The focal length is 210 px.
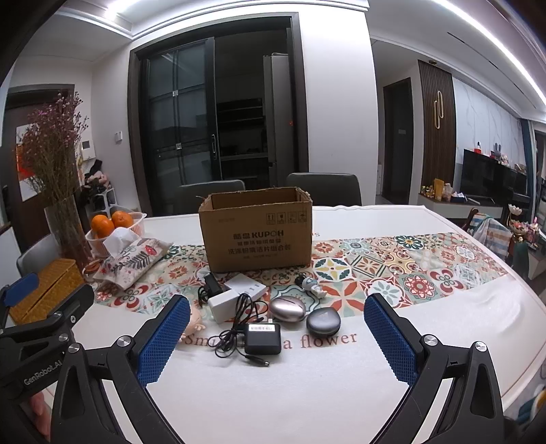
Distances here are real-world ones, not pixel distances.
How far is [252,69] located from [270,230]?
340.2cm

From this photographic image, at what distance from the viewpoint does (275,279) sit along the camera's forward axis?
44.0 centimetres

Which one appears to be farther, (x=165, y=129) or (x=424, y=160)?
(x=424, y=160)

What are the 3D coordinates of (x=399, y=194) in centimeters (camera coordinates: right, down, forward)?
(205.9, -67.7, 305.2)

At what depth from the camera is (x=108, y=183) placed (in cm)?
155.5

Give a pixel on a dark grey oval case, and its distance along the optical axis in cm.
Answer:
[322, 322], 29.3 cm

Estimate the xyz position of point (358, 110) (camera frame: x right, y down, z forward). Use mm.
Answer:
(646, -981, 1359)

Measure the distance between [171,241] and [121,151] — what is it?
160.2cm

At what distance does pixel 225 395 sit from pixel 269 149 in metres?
1.813

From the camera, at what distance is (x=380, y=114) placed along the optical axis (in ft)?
9.945

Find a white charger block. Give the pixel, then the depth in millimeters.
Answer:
(224, 305), 322 millimeters

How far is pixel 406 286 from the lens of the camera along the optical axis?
1.225ft

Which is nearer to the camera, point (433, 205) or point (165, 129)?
point (165, 129)

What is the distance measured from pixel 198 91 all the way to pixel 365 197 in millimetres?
1712

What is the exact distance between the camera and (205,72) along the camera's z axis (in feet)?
4.308

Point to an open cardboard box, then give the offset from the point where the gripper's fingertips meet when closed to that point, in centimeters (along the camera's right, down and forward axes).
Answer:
[256,232], offset (-4.1, -4.2, 29.3)

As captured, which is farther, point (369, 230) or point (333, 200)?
point (333, 200)

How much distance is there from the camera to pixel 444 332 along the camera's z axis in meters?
0.248

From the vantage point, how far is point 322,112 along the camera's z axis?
138.2cm

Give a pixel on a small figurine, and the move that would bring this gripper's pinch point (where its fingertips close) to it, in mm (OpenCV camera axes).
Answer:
(311, 285), offset (65, 57, 253)

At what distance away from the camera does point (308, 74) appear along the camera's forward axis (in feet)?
4.081
